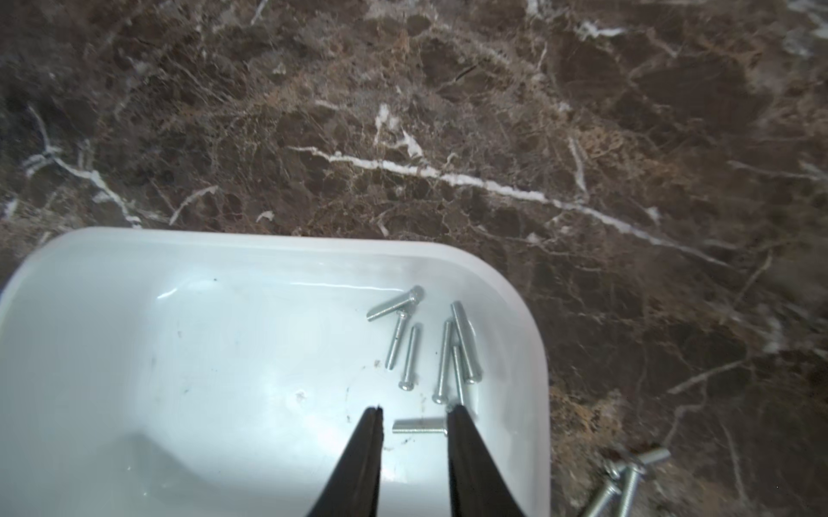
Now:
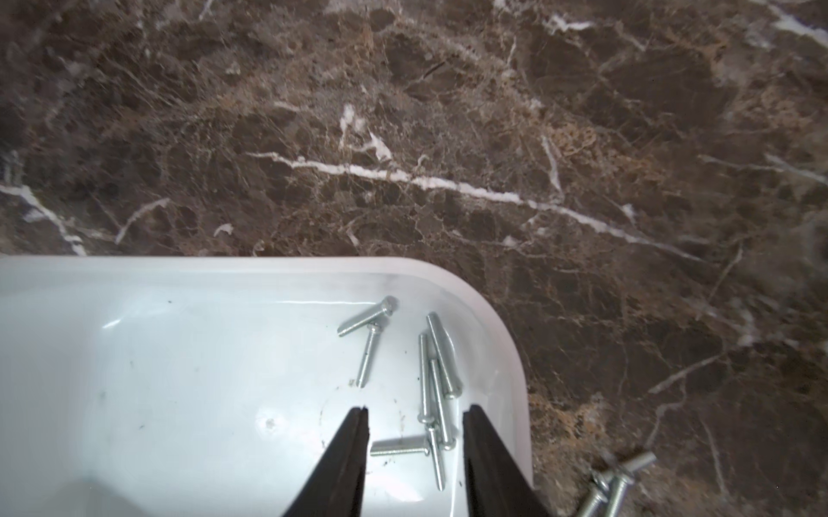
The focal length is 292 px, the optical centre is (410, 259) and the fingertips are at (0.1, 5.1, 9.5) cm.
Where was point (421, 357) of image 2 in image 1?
[445, 342]
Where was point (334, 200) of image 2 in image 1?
[367, 193]
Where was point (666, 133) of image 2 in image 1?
[695, 138]
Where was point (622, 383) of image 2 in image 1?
[640, 381]
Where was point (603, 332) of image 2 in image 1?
[623, 331]
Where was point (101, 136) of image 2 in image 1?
[161, 128]
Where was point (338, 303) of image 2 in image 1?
[368, 289]
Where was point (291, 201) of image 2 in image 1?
[327, 192]
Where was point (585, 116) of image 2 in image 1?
[613, 119]
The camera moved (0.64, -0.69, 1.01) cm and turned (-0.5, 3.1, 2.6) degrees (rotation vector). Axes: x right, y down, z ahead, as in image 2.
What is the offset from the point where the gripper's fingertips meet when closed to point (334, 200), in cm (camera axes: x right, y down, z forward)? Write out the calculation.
In image 1: (367, 193)
Lens distortion: small
With the camera's turn undone = (367, 193) rotated by (0.5, -3.1, -2.6) degrees = (348, 192)
Disparity in x = 348 - 334 = 14 px
Pixels from centre = 348 - 410 = -62 px
Depth = (focal length × move right - pixels from centre × move ahead) / disparity = (292 × 0.64 - (-62) × 1.01) / 14 = (186.88 - (-62.62)) / 14 = 249.5 / 14 = 17.8 cm
Right of the camera ≈ -4.7 cm
Down from the camera ≈ -3.4 cm
Offset = (right, down, depth) - fingertips = (-4.7, -3.4, 17.8) - (0.1, 5.1, 9.5) = (-4.8, -8.5, 8.3) cm
Would closing now pinch that exact spot? no
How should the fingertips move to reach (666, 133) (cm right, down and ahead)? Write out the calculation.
In image 1: (695, 138)
Lens distortion: small
With the camera's turn undone = (695, 138) rotated by (0.5, -3.1, -2.6) degrees = (661, 129)
Disparity in x = 661 - 666 = -5 px, too small to triangulate
Depth ≈ 17.5 cm
Right of the camera ≈ 15.4 cm
Down from the camera ≈ -7.1 cm
Offset = (right, down, depth) - fingertips = (15.4, -7.1, 17.5) - (0.1, 5.1, 9.5) = (15.3, -12.2, 8.0) cm
Would closing now pinch that exact spot? no
